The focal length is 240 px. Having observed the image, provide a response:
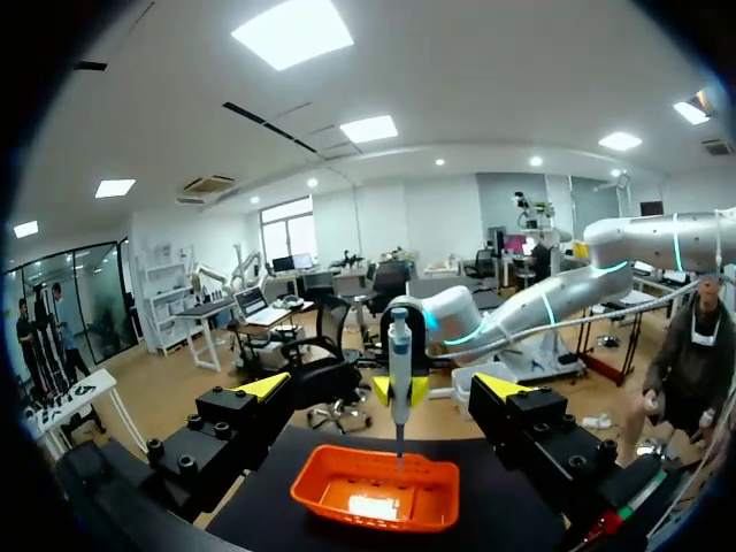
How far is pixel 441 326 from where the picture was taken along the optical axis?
499mm

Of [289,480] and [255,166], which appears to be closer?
[289,480]

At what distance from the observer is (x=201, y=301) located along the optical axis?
381.4 cm

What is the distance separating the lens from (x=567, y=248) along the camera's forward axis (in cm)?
407.7

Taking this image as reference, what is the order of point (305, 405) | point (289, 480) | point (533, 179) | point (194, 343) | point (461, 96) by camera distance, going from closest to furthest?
point (289, 480)
point (305, 405)
point (461, 96)
point (194, 343)
point (533, 179)

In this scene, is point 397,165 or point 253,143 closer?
point 253,143

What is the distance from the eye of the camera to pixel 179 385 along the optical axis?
6.451ft

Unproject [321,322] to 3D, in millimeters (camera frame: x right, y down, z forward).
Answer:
(-390, 231, 1586)

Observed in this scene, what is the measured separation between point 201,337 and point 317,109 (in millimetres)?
4171

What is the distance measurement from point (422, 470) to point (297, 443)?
1.140 feet

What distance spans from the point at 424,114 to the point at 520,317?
2.675 meters

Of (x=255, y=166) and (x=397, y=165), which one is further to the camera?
(x=397, y=165)

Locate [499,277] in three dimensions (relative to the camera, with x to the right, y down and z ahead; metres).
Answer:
(2.364, -0.202, 4.429)

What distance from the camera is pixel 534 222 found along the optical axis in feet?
5.639

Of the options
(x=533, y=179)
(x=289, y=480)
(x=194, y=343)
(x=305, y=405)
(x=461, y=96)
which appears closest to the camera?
(x=289, y=480)

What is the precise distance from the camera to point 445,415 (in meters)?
1.594

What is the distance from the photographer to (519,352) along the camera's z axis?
2.009 metres

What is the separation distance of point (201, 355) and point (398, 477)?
12.023ft

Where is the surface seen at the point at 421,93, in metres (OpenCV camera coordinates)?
(0.391, -1.839, 1.747)

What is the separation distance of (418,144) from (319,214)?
9.535 feet

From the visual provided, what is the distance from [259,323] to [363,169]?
10.694 feet

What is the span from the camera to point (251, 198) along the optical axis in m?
4.216

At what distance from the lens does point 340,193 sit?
503.8 centimetres
